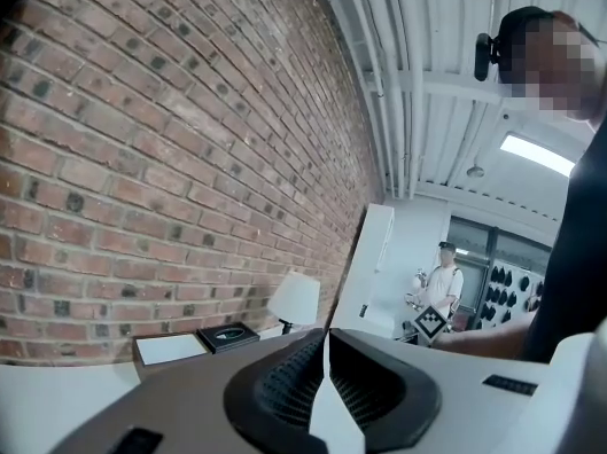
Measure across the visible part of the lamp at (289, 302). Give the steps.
Real size ≈ 20.0 cm
Edges: (272, 296), (317, 313)
Size in the image = √((317 - 272)² + (313 - 296)²) = 48 px
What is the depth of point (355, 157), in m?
1.346
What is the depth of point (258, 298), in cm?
75.2
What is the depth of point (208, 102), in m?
0.347
